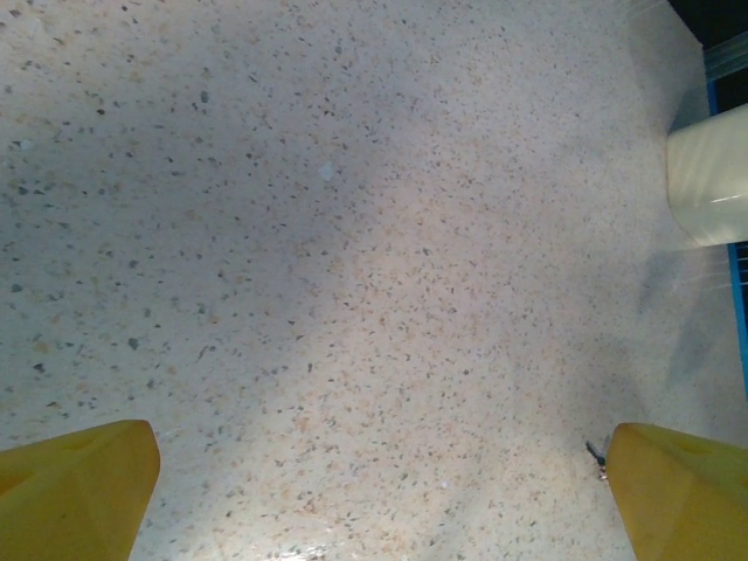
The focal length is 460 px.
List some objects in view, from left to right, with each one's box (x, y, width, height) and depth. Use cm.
1. white cylindrical container: [667, 105, 81, 140], 48.5 cm
2. blue crate: [707, 82, 41, 318], 66.5 cm

